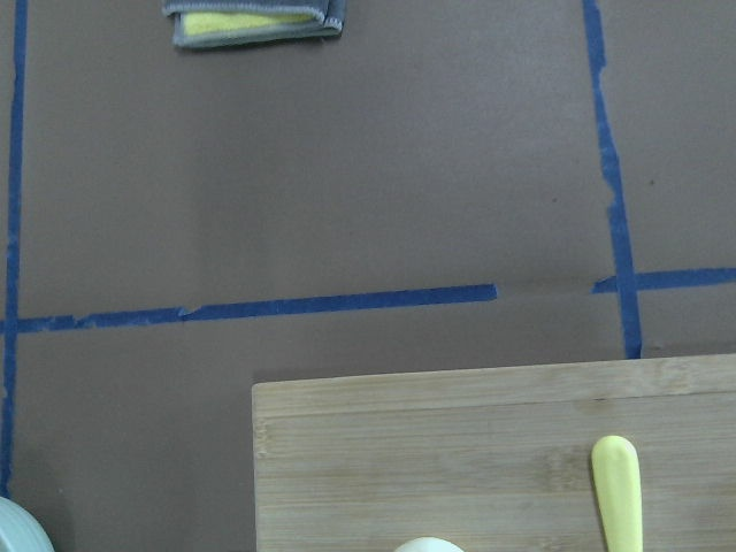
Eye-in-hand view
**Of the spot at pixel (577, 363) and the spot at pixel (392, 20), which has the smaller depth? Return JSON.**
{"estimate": "spot at pixel (577, 363)"}

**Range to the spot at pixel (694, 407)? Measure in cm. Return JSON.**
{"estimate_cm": 27.7}

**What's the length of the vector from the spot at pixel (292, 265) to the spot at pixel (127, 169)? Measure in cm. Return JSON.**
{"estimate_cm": 13.8}

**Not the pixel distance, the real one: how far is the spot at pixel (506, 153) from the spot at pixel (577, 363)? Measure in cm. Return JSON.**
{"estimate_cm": 13.2}

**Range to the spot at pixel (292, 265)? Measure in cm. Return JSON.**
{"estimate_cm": 33.9}

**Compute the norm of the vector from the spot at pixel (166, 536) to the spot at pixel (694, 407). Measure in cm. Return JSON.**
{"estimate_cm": 31.4}

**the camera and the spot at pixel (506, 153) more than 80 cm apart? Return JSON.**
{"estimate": false}

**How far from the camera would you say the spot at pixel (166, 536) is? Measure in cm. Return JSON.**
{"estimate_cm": 32.8}

